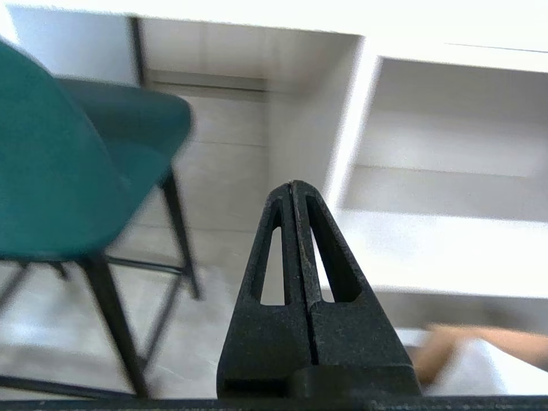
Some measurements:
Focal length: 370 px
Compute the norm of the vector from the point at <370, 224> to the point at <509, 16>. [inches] Roughly 15.7 inches
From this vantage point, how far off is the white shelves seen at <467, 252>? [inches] Roughly 25.2 inches
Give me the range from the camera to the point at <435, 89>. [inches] Roughly 28.8 inches
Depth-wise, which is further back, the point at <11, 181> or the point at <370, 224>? The point at <370, 224>
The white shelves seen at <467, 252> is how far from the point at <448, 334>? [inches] Roughly 5.9 inches
